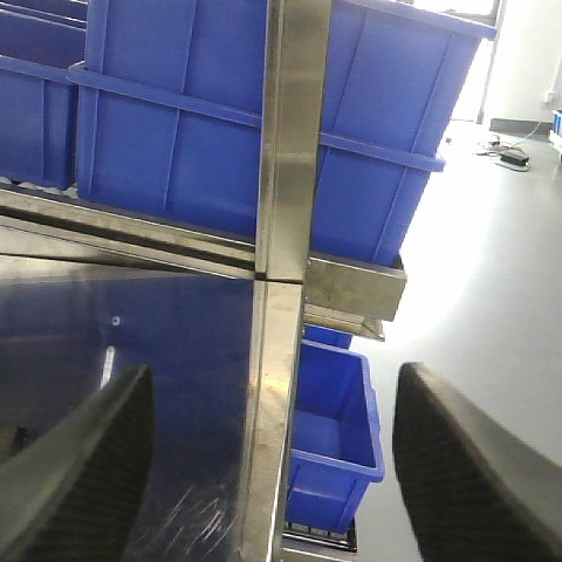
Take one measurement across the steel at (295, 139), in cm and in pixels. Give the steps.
Real size ≈ 6.1 cm
Opposite edges: (262, 138), (317, 141)
Apparent size = √((317 − 262)² + (141 − 138)²) = 55 px
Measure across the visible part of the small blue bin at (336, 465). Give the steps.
Real size ≈ 40.5 cm
Opposite edges: (331, 530), (347, 352)
Apparent size = √((347 − 331)² + (530 − 352)²) = 179 px
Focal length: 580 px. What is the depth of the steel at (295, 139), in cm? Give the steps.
Distance from the camera = focal length × real size ÷ apparent size = 580 × 6.1 ÷ 55 = 64.3 cm
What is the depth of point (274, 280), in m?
0.719
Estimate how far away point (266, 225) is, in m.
0.690
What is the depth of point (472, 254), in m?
2.975
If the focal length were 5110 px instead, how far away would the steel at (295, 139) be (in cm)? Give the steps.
Distance from the camera = focal length × real size ÷ apparent size = 5110 × 6.1 ÷ 55 = 566.7 cm
